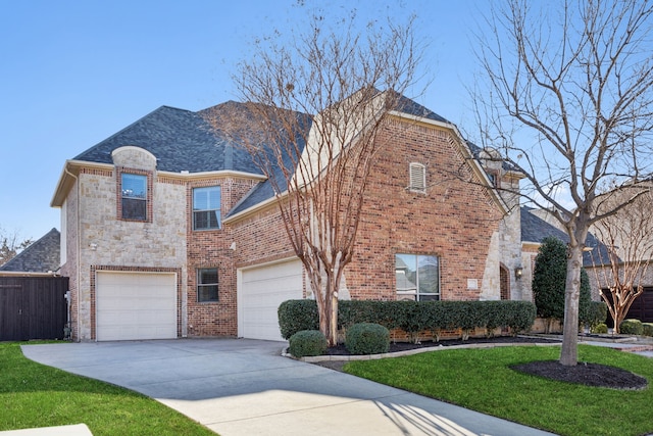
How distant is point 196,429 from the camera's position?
6074 millimetres

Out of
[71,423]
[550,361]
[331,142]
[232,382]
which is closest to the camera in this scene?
[71,423]

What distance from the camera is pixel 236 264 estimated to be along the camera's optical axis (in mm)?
18344

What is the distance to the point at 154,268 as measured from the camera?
18141 mm

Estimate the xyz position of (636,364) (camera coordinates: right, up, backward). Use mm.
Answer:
(6426, -3028, -11477)

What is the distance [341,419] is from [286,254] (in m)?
8.37

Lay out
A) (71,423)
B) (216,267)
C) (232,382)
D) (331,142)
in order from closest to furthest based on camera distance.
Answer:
(71,423) < (232,382) < (331,142) < (216,267)

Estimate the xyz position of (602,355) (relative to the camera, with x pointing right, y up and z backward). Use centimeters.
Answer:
(608, -304, -1219)

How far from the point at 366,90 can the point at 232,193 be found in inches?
321

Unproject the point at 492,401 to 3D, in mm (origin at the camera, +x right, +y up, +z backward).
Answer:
(2375, -2631, -7922)

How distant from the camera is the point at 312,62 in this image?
12031 mm

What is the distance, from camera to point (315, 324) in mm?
12664

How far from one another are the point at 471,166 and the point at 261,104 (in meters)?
7.24

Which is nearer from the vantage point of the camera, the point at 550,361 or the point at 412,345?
the point at 550,361

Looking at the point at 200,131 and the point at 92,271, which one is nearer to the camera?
the point at 92,271

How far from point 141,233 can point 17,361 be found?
7.70 m

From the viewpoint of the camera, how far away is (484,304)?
1514cm

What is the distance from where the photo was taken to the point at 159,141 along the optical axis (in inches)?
783

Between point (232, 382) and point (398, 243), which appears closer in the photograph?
point (232, 382)

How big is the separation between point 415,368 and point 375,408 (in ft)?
8.80

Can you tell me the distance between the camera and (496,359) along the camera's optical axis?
429 inches

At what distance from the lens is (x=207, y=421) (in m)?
6.45

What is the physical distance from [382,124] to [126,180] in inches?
370
